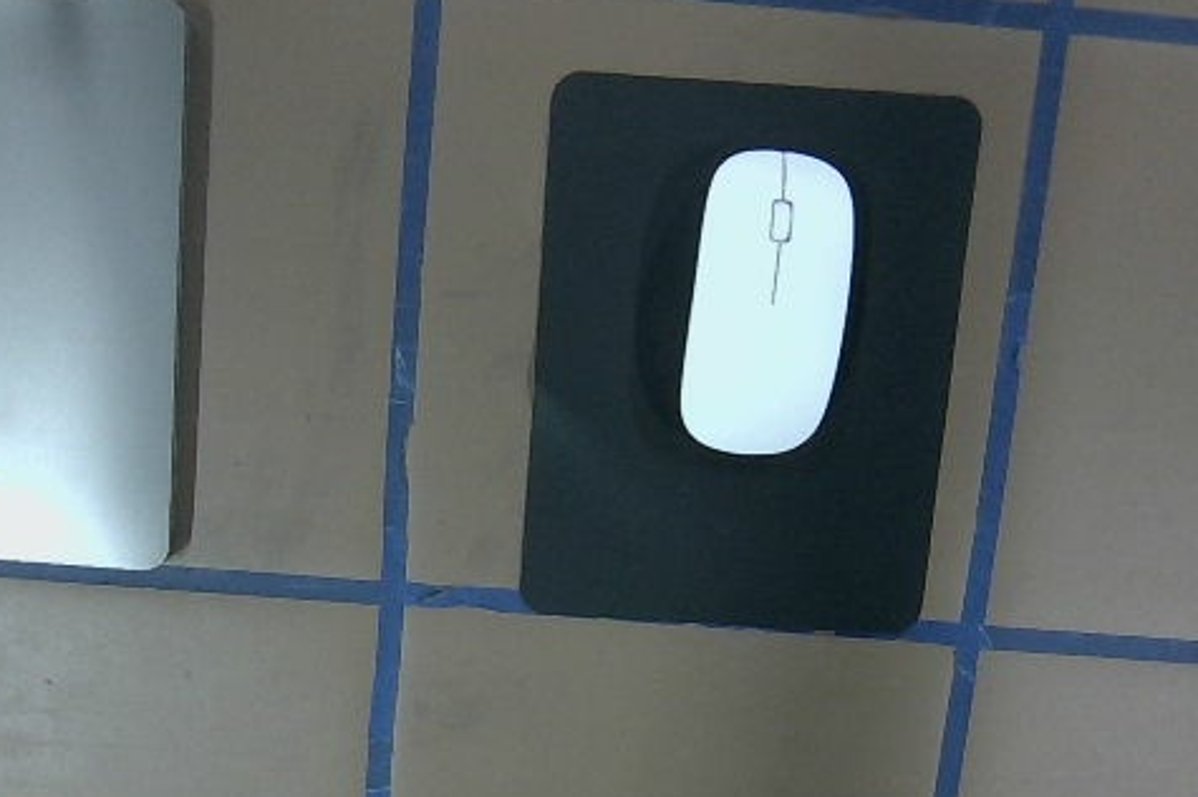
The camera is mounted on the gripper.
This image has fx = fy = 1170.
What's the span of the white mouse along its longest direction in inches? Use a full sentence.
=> The maximum extent of the white mouse is roughly 4.4 inches.
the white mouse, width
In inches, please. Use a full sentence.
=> The true width of the white mouse is 2.3 inches.
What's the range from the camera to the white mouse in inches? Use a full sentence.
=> The camera sees the white mouse at a depth of 17.0 inches.
